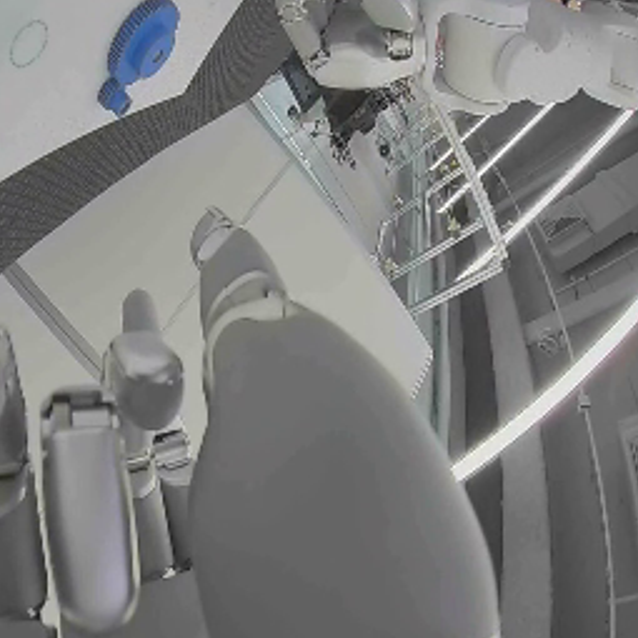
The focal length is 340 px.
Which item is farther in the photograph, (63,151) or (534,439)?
(534,439)

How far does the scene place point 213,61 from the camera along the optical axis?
1.179ft

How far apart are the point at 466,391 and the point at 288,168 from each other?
241.4cm

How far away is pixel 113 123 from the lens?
0.874 feet

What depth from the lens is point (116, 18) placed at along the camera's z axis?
0.525 feet

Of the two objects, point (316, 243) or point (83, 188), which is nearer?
point (83, 188)

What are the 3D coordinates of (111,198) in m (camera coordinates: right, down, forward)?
(-0.634, -0.325, 0.906)

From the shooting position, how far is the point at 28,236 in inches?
9.72

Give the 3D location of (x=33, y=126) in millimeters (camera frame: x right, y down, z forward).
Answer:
(-179, -111, 157)

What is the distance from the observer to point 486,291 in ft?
10.55

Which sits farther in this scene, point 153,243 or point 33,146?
point 153,243

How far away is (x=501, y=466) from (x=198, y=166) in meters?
2.43

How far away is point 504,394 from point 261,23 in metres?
2.79

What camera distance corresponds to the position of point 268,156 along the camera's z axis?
1.15 meters

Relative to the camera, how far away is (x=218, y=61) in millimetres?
371

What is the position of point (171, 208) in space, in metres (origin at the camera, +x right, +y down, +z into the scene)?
(-0.464, -0.297, 1.004)

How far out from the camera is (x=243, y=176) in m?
1.11

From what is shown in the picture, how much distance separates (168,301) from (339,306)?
626mm

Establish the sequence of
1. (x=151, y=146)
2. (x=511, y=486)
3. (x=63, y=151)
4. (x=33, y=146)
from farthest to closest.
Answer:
(x=511, y=486) → (x=151, y=146) → (x=63, y=151) → (x=33, y=146)

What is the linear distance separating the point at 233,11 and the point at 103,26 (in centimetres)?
18.5

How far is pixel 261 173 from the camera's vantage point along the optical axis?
3.727 feet

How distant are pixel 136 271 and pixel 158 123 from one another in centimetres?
70.7

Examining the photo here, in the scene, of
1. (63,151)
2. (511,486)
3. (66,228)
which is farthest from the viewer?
(511,486)
